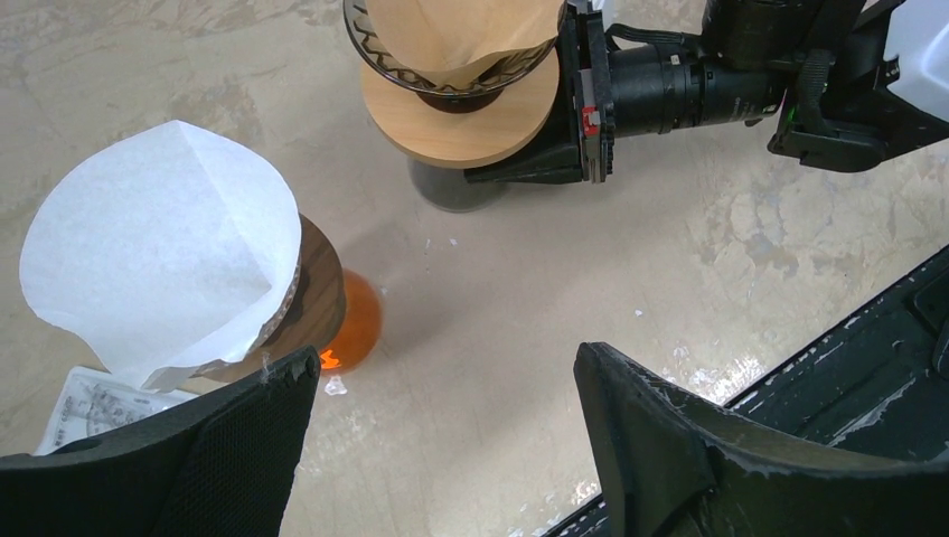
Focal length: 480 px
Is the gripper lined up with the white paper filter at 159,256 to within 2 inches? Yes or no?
No
